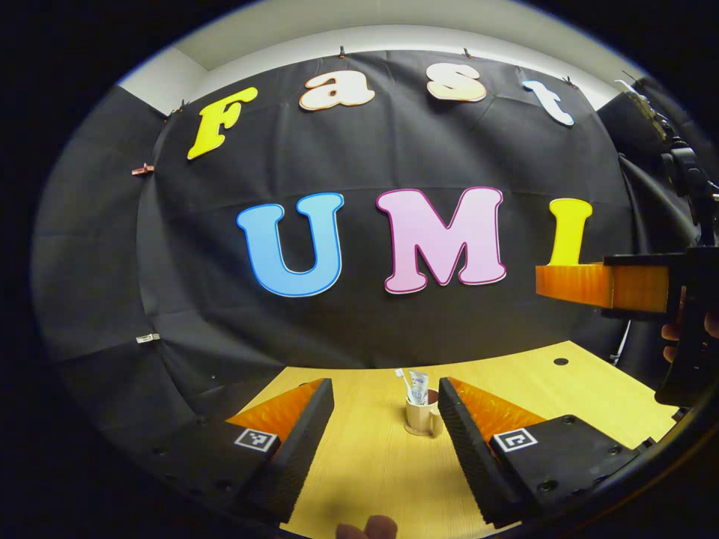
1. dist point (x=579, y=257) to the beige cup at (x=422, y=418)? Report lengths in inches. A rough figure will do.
29
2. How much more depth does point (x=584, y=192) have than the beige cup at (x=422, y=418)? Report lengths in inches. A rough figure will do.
3
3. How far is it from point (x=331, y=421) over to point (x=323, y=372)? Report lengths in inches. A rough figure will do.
11
